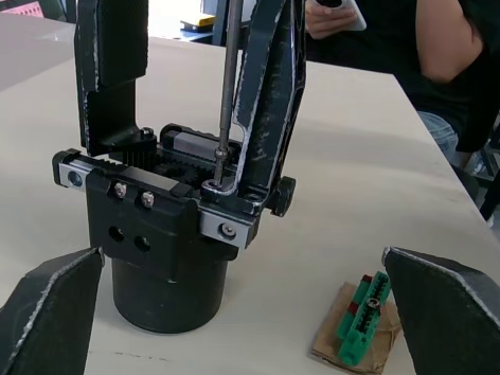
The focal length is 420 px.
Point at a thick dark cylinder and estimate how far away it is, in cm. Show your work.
Pixel: (159, 305)
Endpoints: (113, 296), (221, 297)
Span in the image = sqrt((221 - 113)^2 + (297 - 296)^2) = 108 px
True span: about 4.4 cm
Distance = focal length * true span / span in the image = 420 * 4.4 / 108 = 17.1 cm
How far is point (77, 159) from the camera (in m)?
0.151
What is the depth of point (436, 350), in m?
0.080
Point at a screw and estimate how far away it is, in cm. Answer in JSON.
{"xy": [121, 189], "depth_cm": 13.0}
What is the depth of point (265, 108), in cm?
11.9
